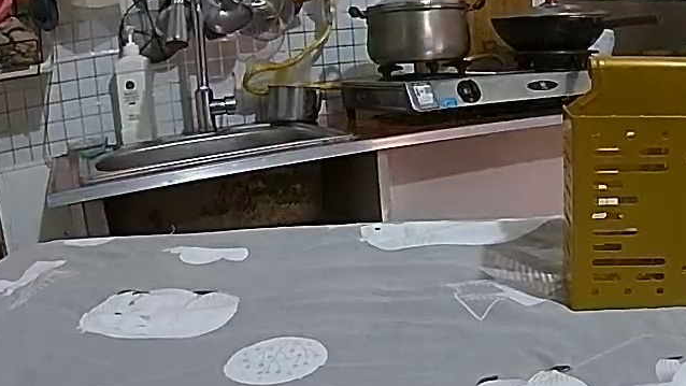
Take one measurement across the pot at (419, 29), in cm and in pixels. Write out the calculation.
Real size ≈ 23.9 cm
Edge pixels: (366, 28), (469, 20)
Apparent size = √((469 − 366)² + (28 − 20)²) = 103 px
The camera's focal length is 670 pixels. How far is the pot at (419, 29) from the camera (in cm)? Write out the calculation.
Depth = focal length × real size ÷ apparent size = 670 × 23.9 ÷ 103 = 155.5 cm
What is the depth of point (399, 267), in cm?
51.9
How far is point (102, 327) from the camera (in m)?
0.42
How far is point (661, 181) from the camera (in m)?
0.41
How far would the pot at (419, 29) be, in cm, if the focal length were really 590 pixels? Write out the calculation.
Depth = focal length × real size ÷ apparent size = 590 × 23.9 ÷ 103 = 136.9 cm
